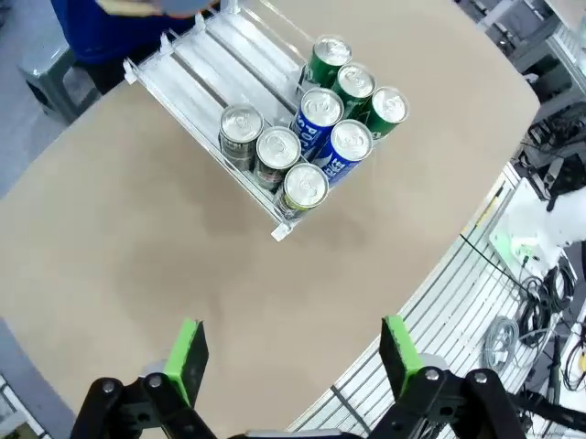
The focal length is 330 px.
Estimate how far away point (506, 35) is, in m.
1.90
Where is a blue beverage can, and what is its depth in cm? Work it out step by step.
Position in the image: (320, 112)
Endpoints: (297, 110), (330, 132)
Apparent span = sqrt((330 - 297)**2 + (132 - 110)**2) = 40 px
Real span ~ 4.6 cm
Depth = focal length * real span / apparent span = 330 * 4.6 / 40 = 37.9 cm
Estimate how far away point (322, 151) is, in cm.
40.5
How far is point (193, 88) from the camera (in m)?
0.49
